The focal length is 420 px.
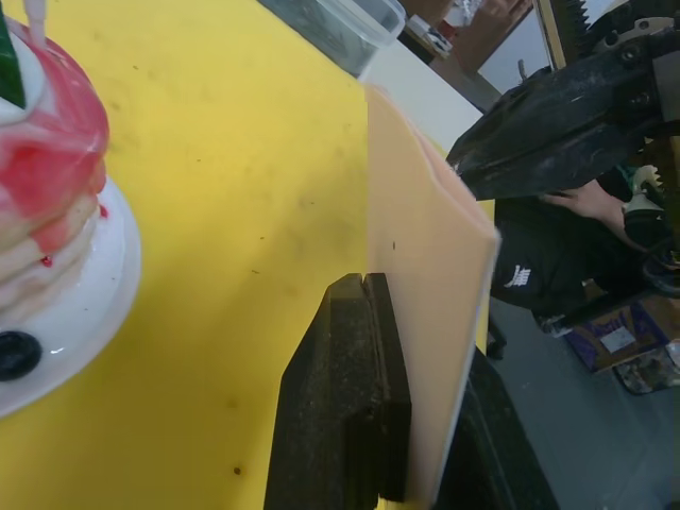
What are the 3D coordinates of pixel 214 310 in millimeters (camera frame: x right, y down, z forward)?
(-52, 23, 171)

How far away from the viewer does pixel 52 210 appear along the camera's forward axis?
103 mm

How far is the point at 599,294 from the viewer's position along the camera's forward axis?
101.7 centimetres

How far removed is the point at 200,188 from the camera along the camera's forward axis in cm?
20.7

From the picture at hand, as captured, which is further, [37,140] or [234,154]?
[234,154]

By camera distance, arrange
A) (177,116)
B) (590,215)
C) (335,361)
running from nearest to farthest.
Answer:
(335,361) < (177,116) < (590,215)

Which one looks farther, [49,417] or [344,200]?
[344,200]

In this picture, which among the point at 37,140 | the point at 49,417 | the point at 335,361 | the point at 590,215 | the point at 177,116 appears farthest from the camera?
the point at 590,215

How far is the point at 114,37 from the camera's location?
9.52 inches

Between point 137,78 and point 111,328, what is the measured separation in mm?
160

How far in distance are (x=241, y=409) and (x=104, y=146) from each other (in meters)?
0.099

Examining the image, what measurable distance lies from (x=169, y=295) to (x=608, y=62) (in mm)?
168

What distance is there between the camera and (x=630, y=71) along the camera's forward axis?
12.1cm

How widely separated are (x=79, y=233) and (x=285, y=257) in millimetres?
100

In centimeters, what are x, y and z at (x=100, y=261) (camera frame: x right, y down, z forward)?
(-8.2, 0.2, 14.3)

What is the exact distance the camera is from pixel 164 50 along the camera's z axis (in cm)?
25.8

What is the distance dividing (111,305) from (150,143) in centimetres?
10.2

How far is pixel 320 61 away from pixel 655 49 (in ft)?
0.947

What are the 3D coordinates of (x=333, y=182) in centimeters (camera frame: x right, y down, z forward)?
(-0.5, -4.7, 26.9)

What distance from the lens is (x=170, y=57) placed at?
25.6 centimetres

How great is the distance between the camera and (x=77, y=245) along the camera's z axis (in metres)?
0.126

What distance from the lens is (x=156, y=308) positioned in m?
0.160

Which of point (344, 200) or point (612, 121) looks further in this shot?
point (344, 200)
